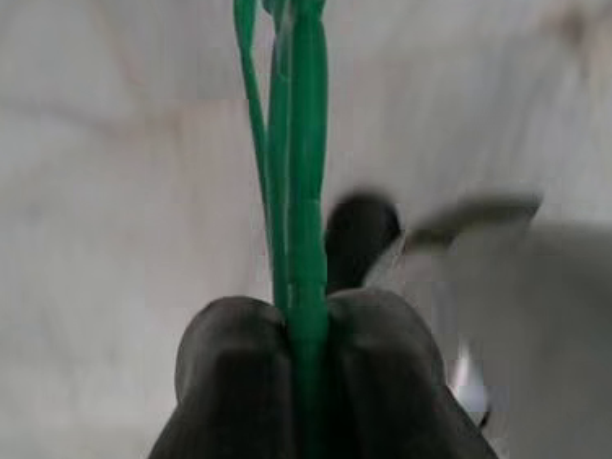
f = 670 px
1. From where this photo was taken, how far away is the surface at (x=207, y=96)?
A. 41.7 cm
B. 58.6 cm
B. 58.6 cm
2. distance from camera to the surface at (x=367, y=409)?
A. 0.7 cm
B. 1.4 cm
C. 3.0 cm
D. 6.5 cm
D. 6.5 cm
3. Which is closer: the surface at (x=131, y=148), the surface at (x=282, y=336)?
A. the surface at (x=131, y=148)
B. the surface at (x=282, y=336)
B. the surface at (x=282, y=336)
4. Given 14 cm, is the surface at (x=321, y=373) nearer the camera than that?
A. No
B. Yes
B. Yes
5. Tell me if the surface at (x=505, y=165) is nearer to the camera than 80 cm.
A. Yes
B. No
A. Yes
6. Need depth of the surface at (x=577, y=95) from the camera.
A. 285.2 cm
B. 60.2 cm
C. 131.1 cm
B. 60.2 cm
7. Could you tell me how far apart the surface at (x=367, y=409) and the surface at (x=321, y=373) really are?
1.0 cm
